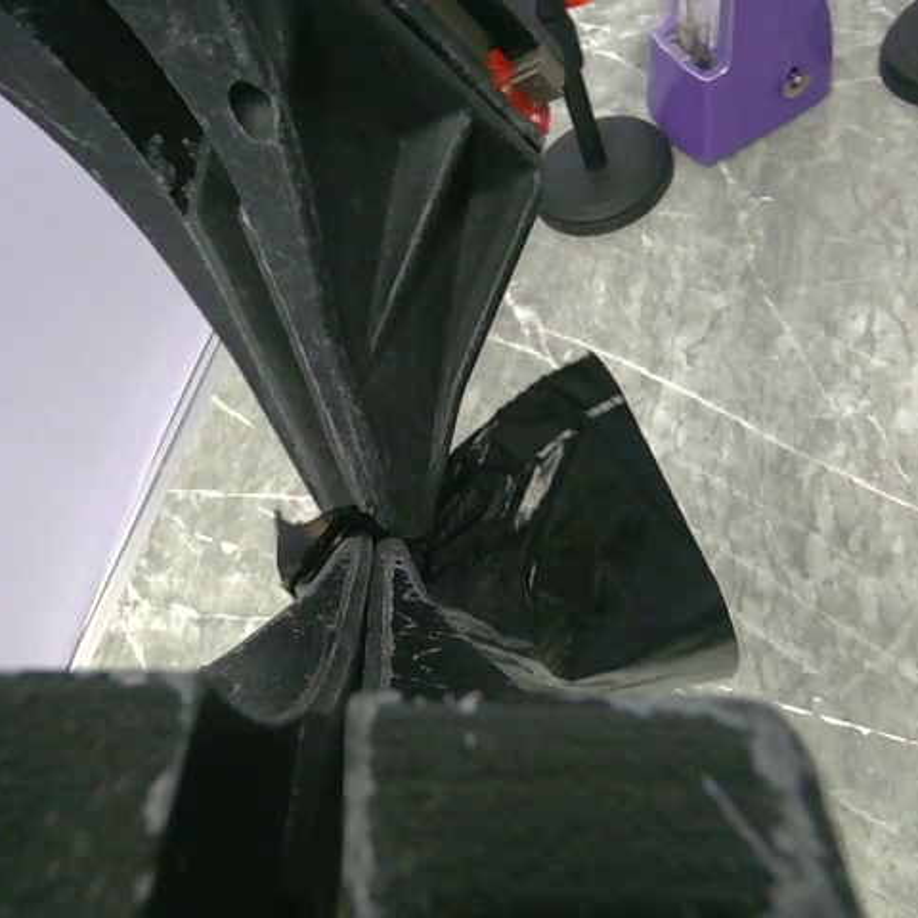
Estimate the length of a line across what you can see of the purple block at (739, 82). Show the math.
Actual span ≈ 12.4 cm
Edge pixels: (649, 82), (830, 82)
Span in the image = 830 − 649 = 181 px
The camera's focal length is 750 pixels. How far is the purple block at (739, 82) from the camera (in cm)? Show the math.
Depth = focal length × actual span ÷ span in the image = 750 × 12.4 ÷ 181 = 51.4 cm
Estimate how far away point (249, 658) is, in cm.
8.6
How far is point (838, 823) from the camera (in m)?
0.366
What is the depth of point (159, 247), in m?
0.140
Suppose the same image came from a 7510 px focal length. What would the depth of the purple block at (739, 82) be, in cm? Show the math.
Depth = focal length × actual span ÷ span in the image = 7510 × 12.4 ÷ 181 = 514.5 cm
